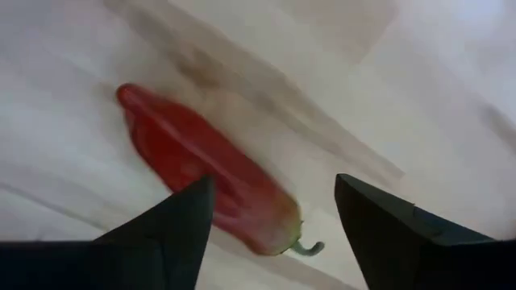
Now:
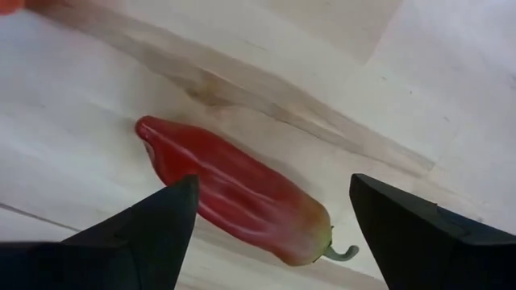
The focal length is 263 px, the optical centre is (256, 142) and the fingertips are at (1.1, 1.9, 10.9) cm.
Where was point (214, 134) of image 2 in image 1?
[199, 113]
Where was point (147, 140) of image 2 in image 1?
[128, 110]
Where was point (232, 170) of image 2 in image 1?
[212, 151]
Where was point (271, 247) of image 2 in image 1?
[241, 234]
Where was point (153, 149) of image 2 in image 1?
[133, 118]
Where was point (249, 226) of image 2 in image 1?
[222, 209]
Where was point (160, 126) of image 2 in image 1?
[144, 96]
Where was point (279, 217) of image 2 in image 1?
[253, 206]
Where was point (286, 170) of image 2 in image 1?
[264, 161]
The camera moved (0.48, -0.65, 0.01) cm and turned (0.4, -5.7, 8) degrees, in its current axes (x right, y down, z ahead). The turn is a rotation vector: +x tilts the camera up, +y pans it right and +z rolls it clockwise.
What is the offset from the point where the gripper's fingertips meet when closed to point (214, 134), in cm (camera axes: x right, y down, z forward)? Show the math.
Same point in image 1: (199, 113)
Lens distortion: small
Corrected for the turn = (199, 113) rotated by (-0.4, 5.7, -8) degrees = (223, 122)
Parallax in y = 122 − 134 = -12 px
Pixels from centre = 122 − 142 = -20 px
Depth = (focal length × move down − pixels from centre × move ahead) ÷ parallax = (263 × (-0.65) − (-20) × 0.01) ÷ (-12) = (-170.95 − (-0.2)) ÷ (-12) = -170.75 ÷ (-12) = 14.2 cm
Right of the camera = (x − centre x) × depth ÷ focal length = (214 − 256) × 14.2 ÷ 263 = -2.3 cm
Down from the camera = (y − centre y) × depth ÷ focal length = (134 − 142) × 14.2 ÷ 263 = -0.4 cm
From the fingertips = (right, down, depth) − fingertips = (-2.3, -0.4, 14.2) − (1.1, 1.9, 10.9) = (-3.4, -2.3, 3.3) cm
Between the fingers? no
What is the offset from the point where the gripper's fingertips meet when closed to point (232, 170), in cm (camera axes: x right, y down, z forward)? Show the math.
Same point in image 1: (212, 151)
Lens distortion: small
Corrected for the turn = (212, 151) rotated by (-0.4, 5.7, -8) degrees = (240, 157)
Parallax in y = 157 − 170 = -13 px
Pixels from centre = 157 − 142 = 15 px
Depth = (focal length × move down − pixels from centre × move ahead) ÷ parallax = (263 × (-0.65) − 15 × 0.01) ÷ (-13) = (-170.95 − 0.15) ÷ (-13) = -171.1 ÷ (-13) = 13.2 cm
Right of the camera = (x − centre x) × depth ÷ focal length = (232 − 256) × 13.2 ÷ 263 = -1.2 cm
Down from the camera = (y − centre y) × depth ÷ focal length = (170 − 142) × 13.2 ÷ 263 = 1.4 cm
From the fingertips = (right, down, depth) − fingertips = (-1.2, 1.4, 13.2) − (1.1, 1.9, 10.9) = (-2.3, -0.5, 2.3) cm
Between the fingers? no
